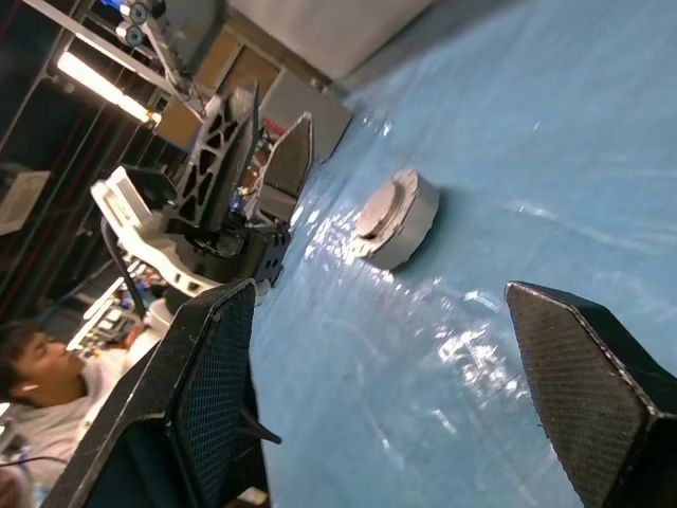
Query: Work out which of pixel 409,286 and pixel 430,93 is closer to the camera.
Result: Pixel 409,286.
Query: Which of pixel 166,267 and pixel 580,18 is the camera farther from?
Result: Pixel 580,18.
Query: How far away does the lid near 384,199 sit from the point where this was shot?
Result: 0.378 m.
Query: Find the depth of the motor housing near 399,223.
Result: 0.347 m.
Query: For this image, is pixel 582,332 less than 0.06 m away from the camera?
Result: No.
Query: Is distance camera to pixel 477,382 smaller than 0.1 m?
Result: No.
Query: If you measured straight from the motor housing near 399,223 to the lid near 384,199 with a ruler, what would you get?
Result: 0.040 m.
